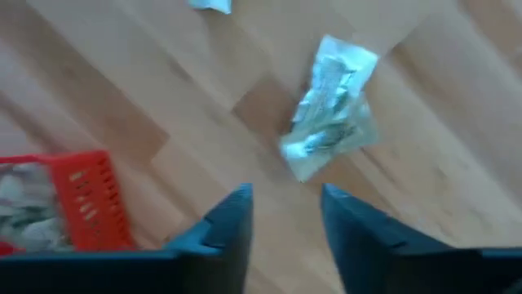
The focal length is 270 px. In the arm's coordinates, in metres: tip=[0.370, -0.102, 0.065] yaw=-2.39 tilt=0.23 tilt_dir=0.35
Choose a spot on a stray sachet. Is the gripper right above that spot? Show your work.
Stray sachet: at (334, 127)
Where the gripper would land: (303, 148)
Error right in the image ≈ 0.019 m
Error up in the image ≈ 0.015 m
Image right, in the arm's axes = (cos(yaw), sin(yaw)) = (cos(-2.39), sin(-2.39)) = (-0.731, -0.683)
Image up, in the arm's axes = (-sin(yaw), cos(yaw)) = (0.683, -0.731)
Move = error right × image right + error up × image up = 0.019 × (-0.731, -0.683) + 0.015 × (0.683, -0.731) = (-0.004, -0.024) m
Target = tip + move = (0.370, -0.102) + (-0.004, -0.024) = (0.366, -0.126) m
Length of the move = √((-0.004)² + (-0.024)²) = 0.024 m
Lined up (within 0.02 m)? 0.024 ≥ 0.02, so no
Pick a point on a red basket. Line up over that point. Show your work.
Red basket: at (82, 175)
Where the gripper would land: (303, 148)
Error right in the image ≈ -0.137 m
Error up in the image ≈ -0.015 m
Image right, in the arm's axes = (cos(yaw), sin(yaw)) = (cos(-2.39), sin(-2.39)) = (-0.731, -0.683)
Image up, in the arm's axes = (-sin(yaw), cos(yaw)) = (0.683, -0.731)
Move = error right × image right + error up × image up = -0.137 × (-0.731, -0.683) + (-0.015) × (0.683, -0.731) = (0.090, 0.105) m
Target = tip + move = (0.370, -0.102) + (0.090, 0.105) = (0.460, 0.003) m
Length of the move = √(0.090² + 0.105²) = 0.138 m
Lined up to begin with (within 0.02 m)? 0.138 ≥ 0.02, so no
